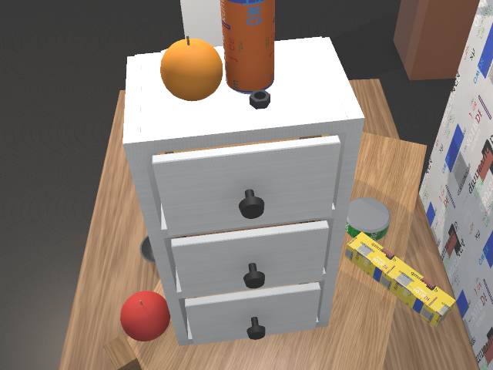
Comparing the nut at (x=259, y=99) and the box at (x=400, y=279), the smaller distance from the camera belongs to the nut.
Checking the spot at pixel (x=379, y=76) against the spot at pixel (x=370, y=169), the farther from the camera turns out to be the spot at pixel (x=379, y=76).
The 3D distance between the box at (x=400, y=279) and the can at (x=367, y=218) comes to fourteen centimetres.
